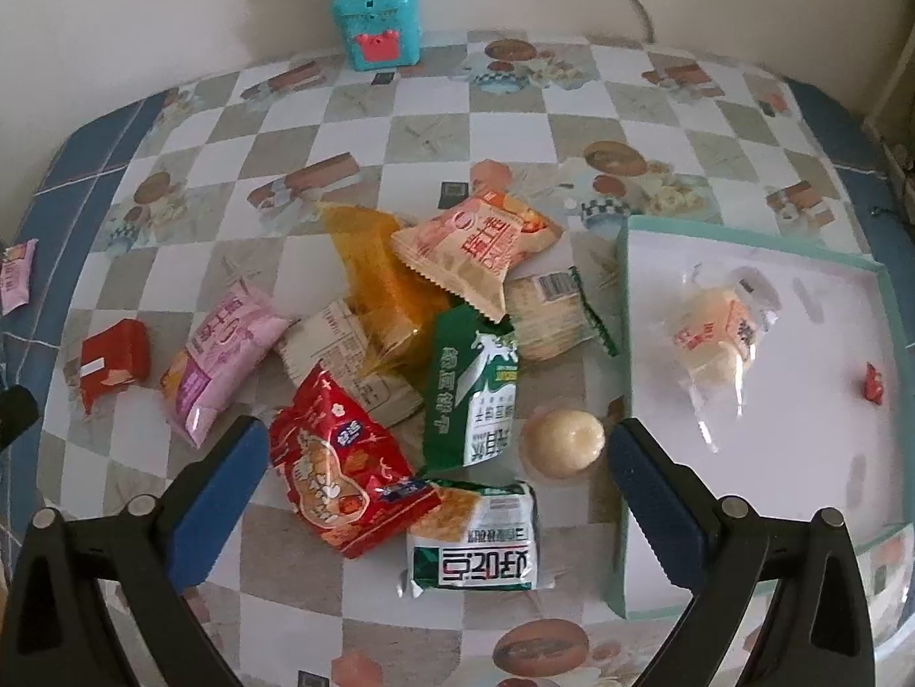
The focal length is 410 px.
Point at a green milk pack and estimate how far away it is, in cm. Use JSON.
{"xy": [474, 390], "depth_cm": 17.3}
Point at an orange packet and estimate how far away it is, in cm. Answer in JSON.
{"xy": [381, 284], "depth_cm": 20.9}
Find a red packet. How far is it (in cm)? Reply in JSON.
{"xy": [342, 469], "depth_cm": 17.4}
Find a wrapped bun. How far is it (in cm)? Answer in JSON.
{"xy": [715, 337], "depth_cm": 17.1}
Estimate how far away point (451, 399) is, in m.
0.178
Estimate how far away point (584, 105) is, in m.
0.317
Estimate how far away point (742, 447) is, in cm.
18.5
